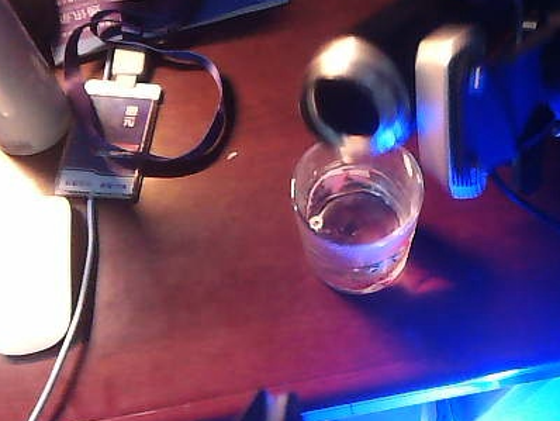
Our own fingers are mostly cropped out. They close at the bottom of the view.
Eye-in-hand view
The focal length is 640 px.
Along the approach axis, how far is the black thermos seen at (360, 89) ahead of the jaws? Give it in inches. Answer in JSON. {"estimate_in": 8.2}
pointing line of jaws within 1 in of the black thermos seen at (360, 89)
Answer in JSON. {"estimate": false}
